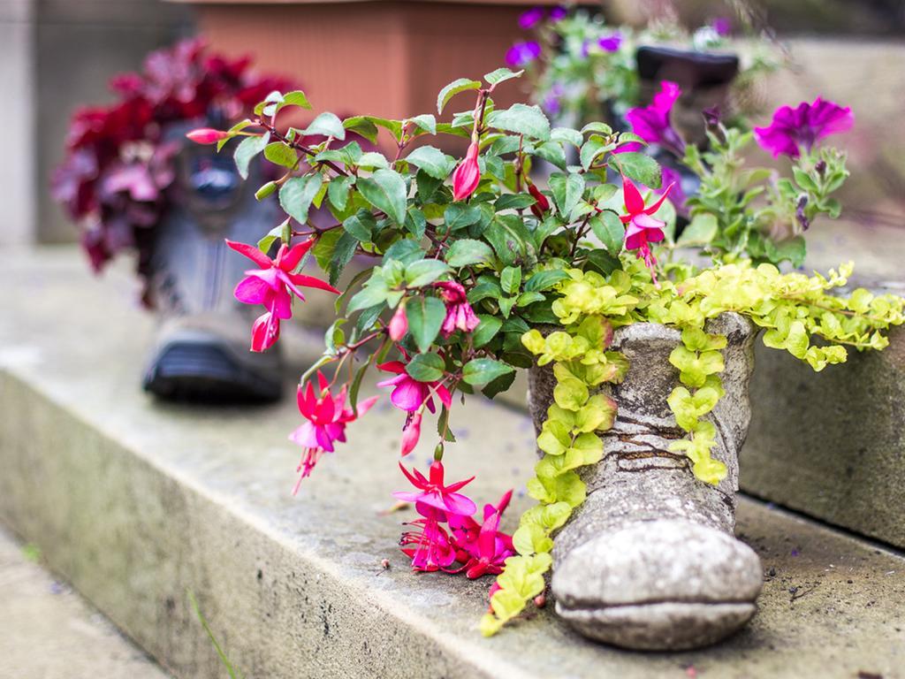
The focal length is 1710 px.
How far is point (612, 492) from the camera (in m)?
0.972
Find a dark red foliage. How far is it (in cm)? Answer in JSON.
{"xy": [138, 146], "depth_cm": 154.5}
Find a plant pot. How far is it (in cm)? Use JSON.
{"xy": [656, 509], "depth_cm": 94.6}
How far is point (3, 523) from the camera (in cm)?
164.4
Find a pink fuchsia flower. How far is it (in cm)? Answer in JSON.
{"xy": [323, 423], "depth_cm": 97.1}
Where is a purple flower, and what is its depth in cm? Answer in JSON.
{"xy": [802, 126], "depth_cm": 109.3}
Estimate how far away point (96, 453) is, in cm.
137.4
